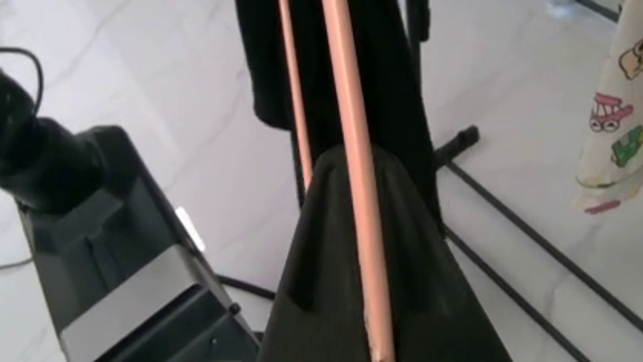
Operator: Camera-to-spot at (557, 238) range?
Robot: Roughly 3.9 ft.
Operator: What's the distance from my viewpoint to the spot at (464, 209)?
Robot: 4.1 ft from the camera.
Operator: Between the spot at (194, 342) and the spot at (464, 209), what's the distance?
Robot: Around 3.1 ft, point to point.
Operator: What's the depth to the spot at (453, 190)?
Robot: Close to 4.2 ft.
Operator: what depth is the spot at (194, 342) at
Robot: 1.5 ft or so.
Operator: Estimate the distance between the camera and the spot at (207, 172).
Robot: Approximately 4.8 ft.
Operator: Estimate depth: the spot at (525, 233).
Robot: Roughly 3.9 ft from the viewpoint.
